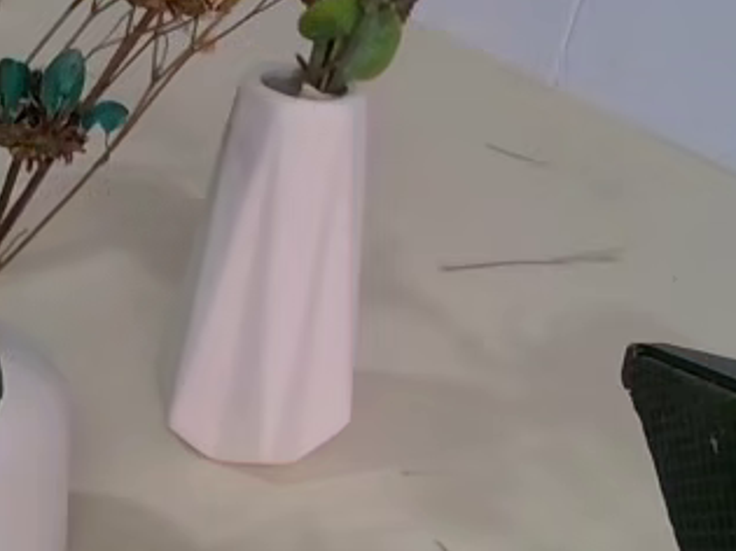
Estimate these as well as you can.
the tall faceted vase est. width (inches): 2.3
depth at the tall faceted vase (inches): 12.7
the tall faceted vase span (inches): 5.7
